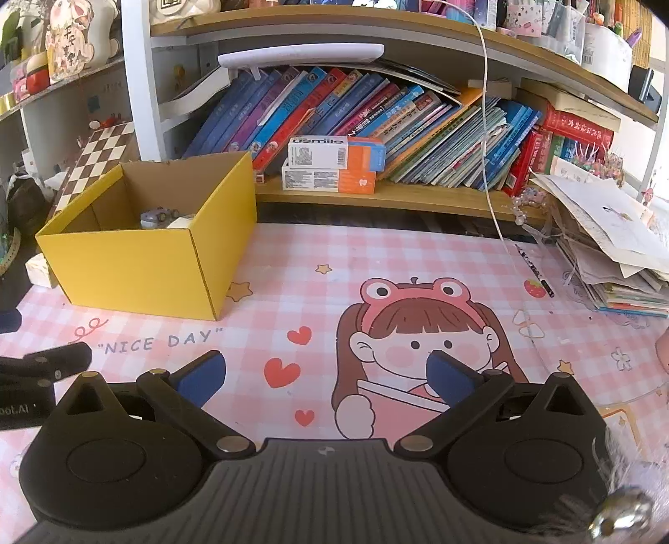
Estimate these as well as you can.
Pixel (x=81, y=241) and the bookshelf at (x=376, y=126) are 44.1 cm apart.
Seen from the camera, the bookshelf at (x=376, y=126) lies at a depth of 45.0 cm.
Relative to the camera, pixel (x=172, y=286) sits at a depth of 29.0 cm.
